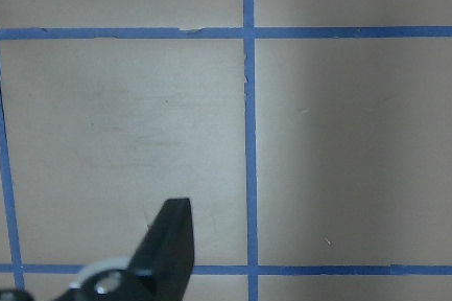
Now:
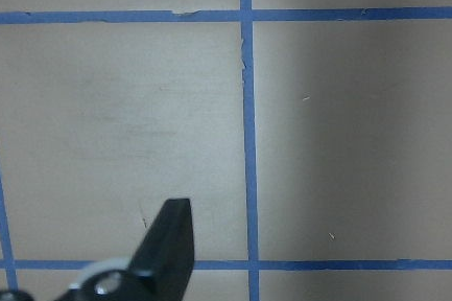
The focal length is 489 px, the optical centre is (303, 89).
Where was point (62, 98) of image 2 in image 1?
[73, 109]
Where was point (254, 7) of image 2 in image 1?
[256, 25]
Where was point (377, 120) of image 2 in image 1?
[371, 132]
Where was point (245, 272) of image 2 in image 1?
[245, 277]
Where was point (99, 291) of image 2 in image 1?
on the gripper
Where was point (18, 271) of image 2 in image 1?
[25, 275]
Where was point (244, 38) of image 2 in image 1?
[247, 54]
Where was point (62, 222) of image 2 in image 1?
[70, 228]
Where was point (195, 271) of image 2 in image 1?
[196, 275]
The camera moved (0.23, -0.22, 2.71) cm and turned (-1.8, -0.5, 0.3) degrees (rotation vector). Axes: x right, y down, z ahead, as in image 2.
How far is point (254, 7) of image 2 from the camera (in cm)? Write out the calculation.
Same point in image 1: (256, 25)
Lens distortion: small
Corrected for the turn = (256, 25) rotated by (1.8, 0.5, -0.3) degrees = (260, 10)
Disparity in x = 260 - 254 = 6 px, too small to triangulate
Depth ≈ 41.5 cm
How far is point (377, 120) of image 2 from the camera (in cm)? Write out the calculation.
Same point in image 1: (371, 132)
Lens distortion: small
Corrected for the turn = (371, 132) rotated by (1.8, 0.5, -0.3) degrees = (375, 116)
Disparity in y = 116 - 120 = -4 px, too small to triangulate
Depth ≈ 43.5 cm
